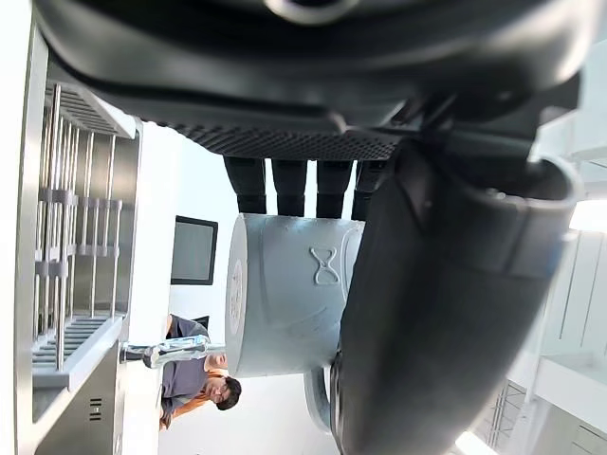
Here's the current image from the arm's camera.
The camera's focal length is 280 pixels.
camera depth of the cup @ (284, 294)	10.6 cm
the spot at (98, 249) observed depth	50.7 cm
depth order the spot at (466, 157) vs the spot at (120, 185) - farther	the spot at (120, 185)
the spot at (126, 192) vs the spot at (440, 161) depth delta	51.4 cm
the cup @ (284, 294) distance from the spot at (456, 38)	8.9 cm
depth to the spot at (456, 38)	3.7 cm
the spot at (340, 32) distance to camera	3.8 cm
